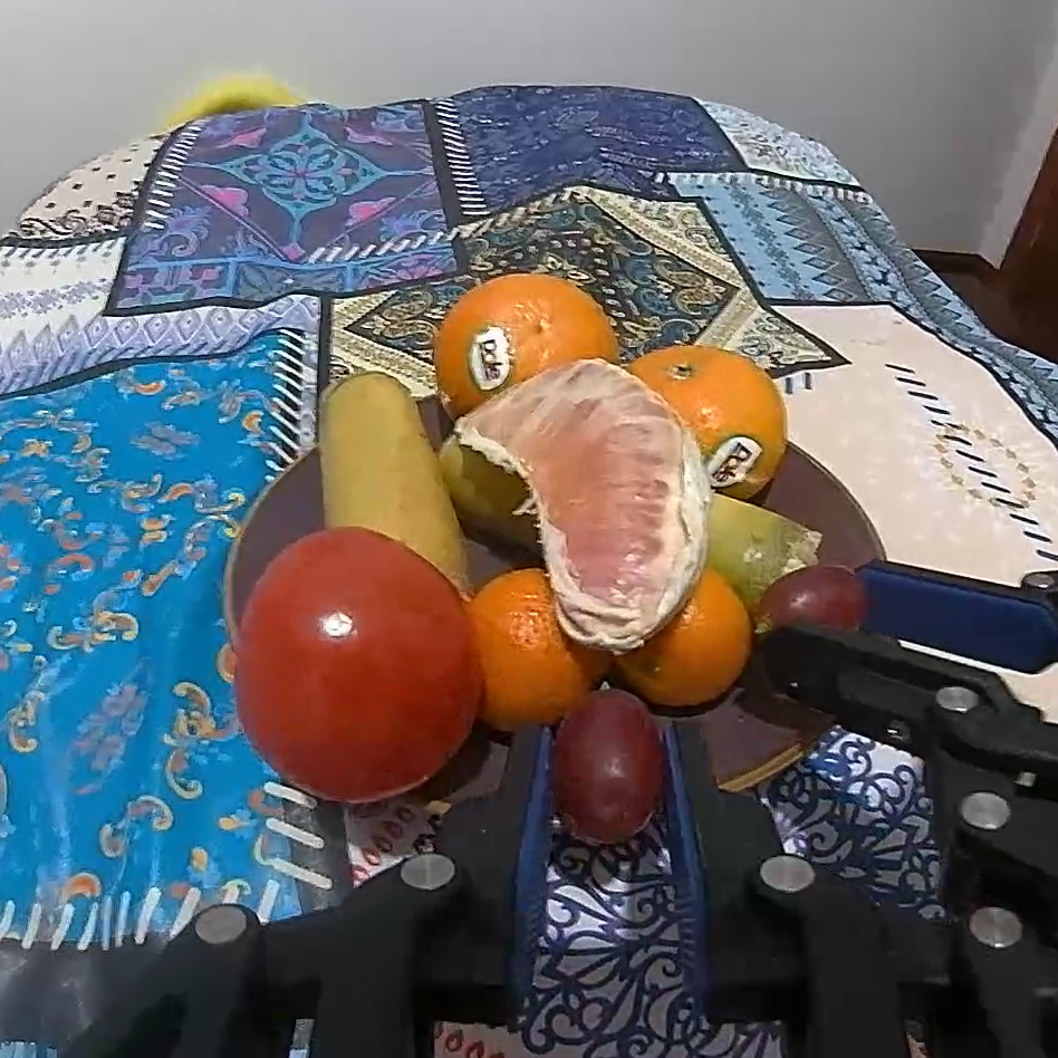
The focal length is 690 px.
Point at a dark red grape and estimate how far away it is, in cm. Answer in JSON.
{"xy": [609, 765], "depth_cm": 11.7}
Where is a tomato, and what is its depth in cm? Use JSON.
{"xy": [356, 664], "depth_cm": 10.5}
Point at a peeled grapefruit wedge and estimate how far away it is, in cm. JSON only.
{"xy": [618, 508], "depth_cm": 14.6}
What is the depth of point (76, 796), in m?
0.132
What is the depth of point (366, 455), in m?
0.179
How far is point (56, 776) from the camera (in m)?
0.133
